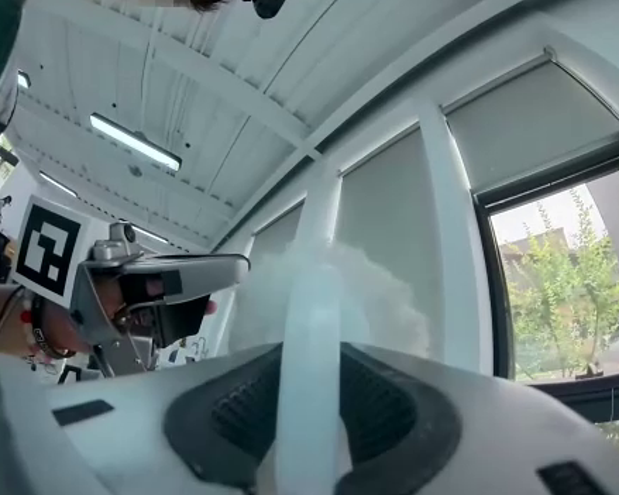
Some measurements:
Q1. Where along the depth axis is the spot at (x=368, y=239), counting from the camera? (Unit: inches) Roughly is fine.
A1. 46 in

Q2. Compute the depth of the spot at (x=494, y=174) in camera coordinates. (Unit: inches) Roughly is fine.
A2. 27 in

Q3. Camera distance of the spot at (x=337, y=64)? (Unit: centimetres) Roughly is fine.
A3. 118 cm

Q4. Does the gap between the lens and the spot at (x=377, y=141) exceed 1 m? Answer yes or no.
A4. yes

